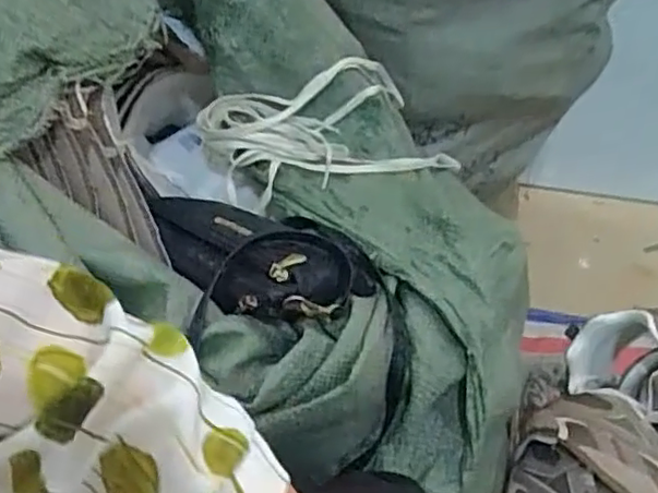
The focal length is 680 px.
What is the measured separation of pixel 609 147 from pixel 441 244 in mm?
989

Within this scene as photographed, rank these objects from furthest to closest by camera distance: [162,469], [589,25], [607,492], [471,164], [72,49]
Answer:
1. [471,164]
2. [589,25]
3. [607,492]
4. [72,49]
5. [162,469]

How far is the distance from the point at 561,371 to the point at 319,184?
369mm

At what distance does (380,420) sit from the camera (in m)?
0.521

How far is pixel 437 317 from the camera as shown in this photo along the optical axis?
0.532 metres

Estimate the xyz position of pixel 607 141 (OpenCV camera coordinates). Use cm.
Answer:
(55.1, -20.3, 142.9)

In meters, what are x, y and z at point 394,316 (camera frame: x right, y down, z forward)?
(0.049, 0.054, 0.513)

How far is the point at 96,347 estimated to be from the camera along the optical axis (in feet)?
0.814

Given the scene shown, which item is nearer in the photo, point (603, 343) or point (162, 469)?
point (162, 469)

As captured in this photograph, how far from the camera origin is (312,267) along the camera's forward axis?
504 mm

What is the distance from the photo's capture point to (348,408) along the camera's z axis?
18.87 inches

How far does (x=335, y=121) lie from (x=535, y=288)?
0.718 metres

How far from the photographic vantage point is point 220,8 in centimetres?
64.2

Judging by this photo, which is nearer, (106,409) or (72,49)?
(106,409)

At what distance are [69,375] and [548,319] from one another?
99.5 centimetres

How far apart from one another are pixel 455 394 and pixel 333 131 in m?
0.288

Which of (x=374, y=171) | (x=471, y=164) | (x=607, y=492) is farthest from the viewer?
(x=471, y=164)

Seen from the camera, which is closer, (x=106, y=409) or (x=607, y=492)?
(x=106, y=409)

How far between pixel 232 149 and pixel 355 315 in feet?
0.787

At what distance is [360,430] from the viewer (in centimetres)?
51.4

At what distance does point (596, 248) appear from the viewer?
4.153 feet

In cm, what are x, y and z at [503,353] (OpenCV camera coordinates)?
(15.2, 9.5, 59.7)

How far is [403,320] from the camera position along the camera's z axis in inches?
20.31
